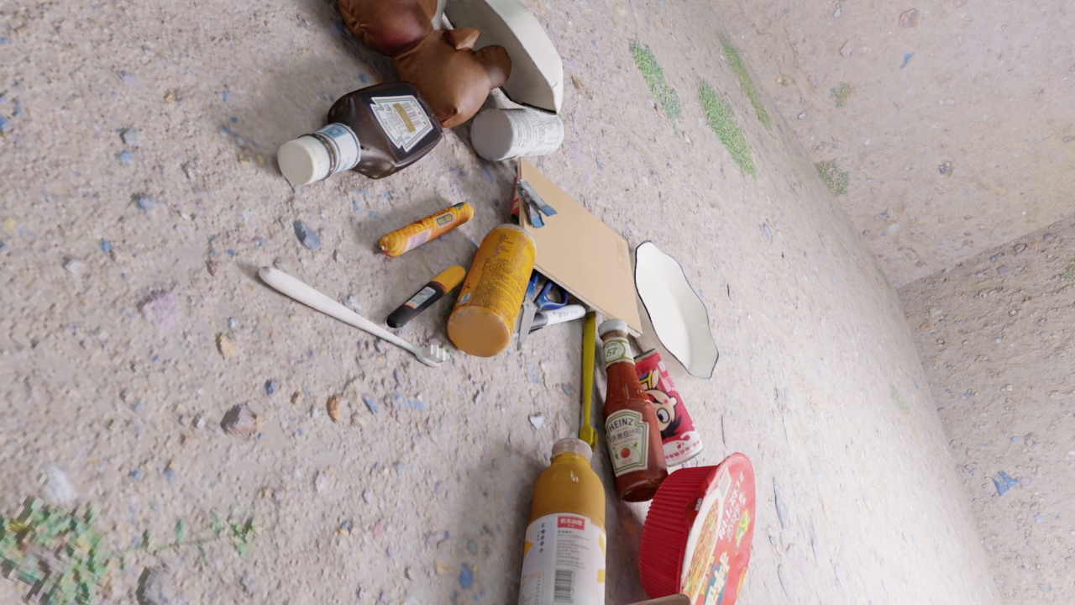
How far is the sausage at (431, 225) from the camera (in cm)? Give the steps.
Opposite edges: (380, 250), (473, 209)
Physical size parallel to the image plane ~ 9.6 cm
Size in the image = sqrt((473 - 380)**2 + (250 - 209)**2) = 102 px
Focal length ~ 770 px
Distance = focal length * physical size / size in the image = 770 * 9.6 / 102 = 72.5 cm
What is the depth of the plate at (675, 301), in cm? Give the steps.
Opposite edges: (651, 241), (687, 375)
Physical size parallel to the image plane ~ 19.0 cm
Size in the image = sqrt((687 - 651)**2 + (375 - 241)**2) = 139 px
Distance = focal length * physical size / size in the image = 770 * 19.0 / 139 = 105.3 cm
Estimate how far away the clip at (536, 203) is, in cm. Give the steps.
Opposite edges: (517, 179), (553, 215)
Physical size parallel to the image plane ~ 5.6 cm
Size in the image = sqrt((553 - 517)**2 + (215 - 179)**2) = 51 px
Distance = focal length * physical size / size in the image = 770 * 5.6 / 51 = 84.5 cm
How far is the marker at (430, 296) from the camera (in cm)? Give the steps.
Opposite edges: (387, 325), (463, 267)
Physical size parallel to the image plane ~ 8.4 cm
Size in the image = sqrt((463 - 387)**2 + (325 - 267)**2) = 96 px
Distance = focal length * physical size / size in the image = 770 * 8.4 / 96 = 67.4 cm
